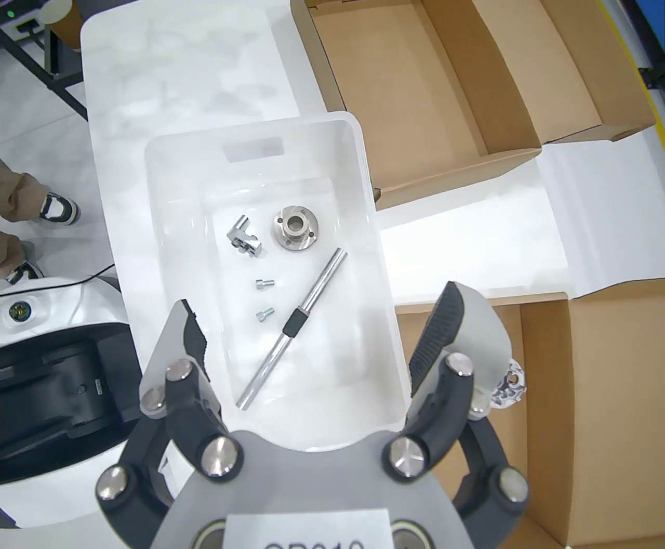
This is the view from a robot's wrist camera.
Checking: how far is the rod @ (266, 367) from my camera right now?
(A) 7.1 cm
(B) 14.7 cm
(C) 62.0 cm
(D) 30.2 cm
D
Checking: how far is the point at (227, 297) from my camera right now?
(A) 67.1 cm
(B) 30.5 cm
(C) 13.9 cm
B
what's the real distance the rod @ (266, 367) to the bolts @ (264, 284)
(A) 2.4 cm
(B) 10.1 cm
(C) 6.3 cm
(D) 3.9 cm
B
